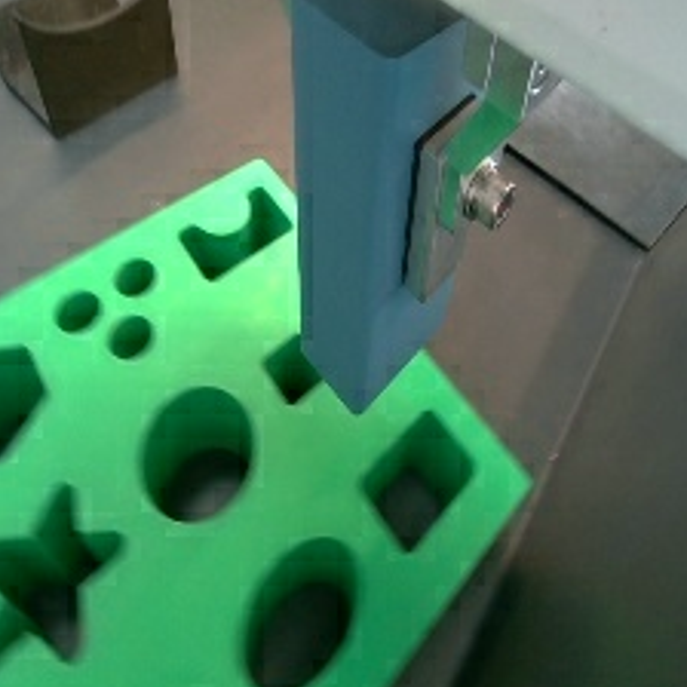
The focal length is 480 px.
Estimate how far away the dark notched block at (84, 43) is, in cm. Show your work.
Physical size: about 14.6 cm
Endpoints: (8, 81), (167, 2)
Size in the image = sqrt((167 - 8)^2 + (81 - 2)^2) = 178 px
Distance = focal length * physical size / size in the image = 480 * 14.6 / 178 = 39.4 cm
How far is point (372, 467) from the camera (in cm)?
23.2
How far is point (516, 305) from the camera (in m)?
0.358
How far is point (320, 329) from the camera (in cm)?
15.8
